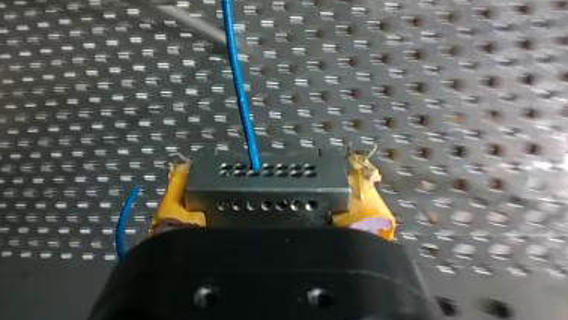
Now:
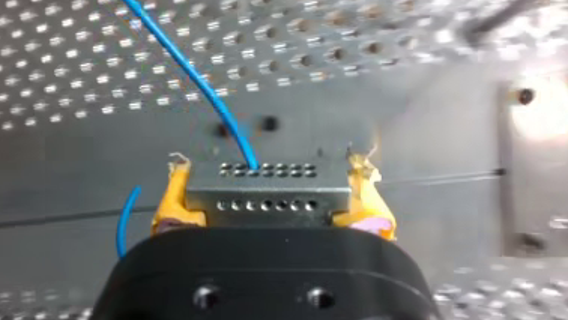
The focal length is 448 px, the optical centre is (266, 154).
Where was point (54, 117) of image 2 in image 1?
hidden
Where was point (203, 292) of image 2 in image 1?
on the gripper
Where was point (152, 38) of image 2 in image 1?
hidden
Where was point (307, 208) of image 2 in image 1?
moved
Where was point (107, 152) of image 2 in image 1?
hidden
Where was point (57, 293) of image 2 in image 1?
out of view
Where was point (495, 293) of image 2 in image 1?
out of view
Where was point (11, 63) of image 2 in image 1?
hidden
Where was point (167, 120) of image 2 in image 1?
hidden
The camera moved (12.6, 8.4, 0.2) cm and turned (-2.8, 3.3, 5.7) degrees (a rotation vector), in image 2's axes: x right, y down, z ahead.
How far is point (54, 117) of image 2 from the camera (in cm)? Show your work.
Same point in image 1: hidden, so can't triangulate
Estimated depth ≈ 31.3 cm
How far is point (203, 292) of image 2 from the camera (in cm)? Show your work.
Same point in image 1: it moves with the camera, so can't triangulate
Estimated depth ≈ 7.4 cm
